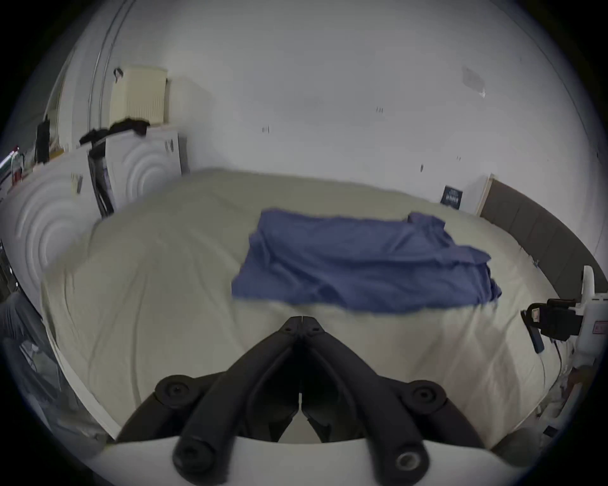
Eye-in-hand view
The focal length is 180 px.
Find the depth of point (230, 199). Report lengths in cm. Just the number.
Answer: 56.5
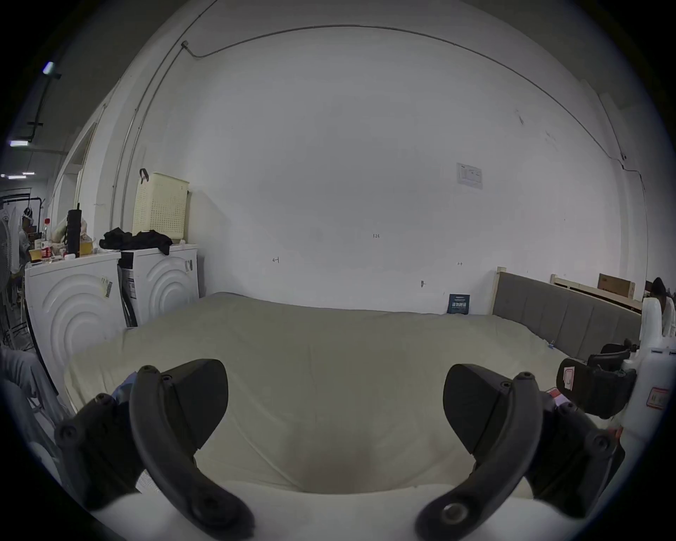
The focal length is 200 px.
Find the depth of point (271, 213). Report lengths in cm. Just the number.
Answer: 125.5
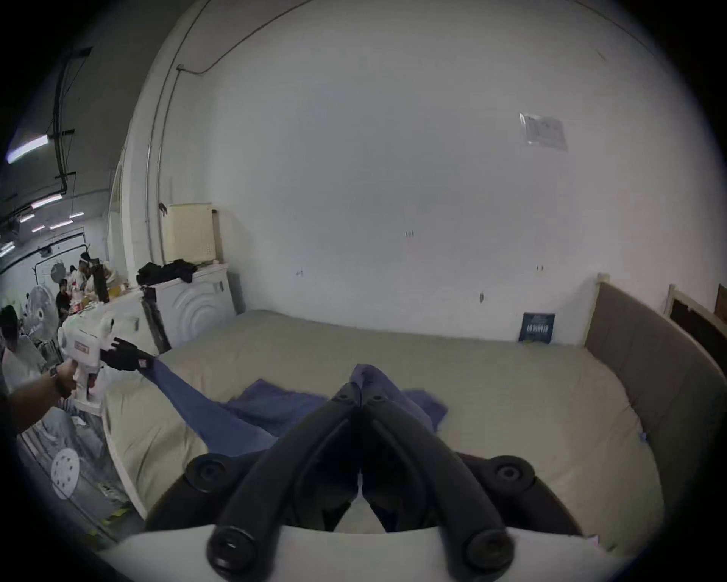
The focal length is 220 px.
Find the depth of point (355, 246). Report lengths in cm. Just the number.
Answer: 105.4
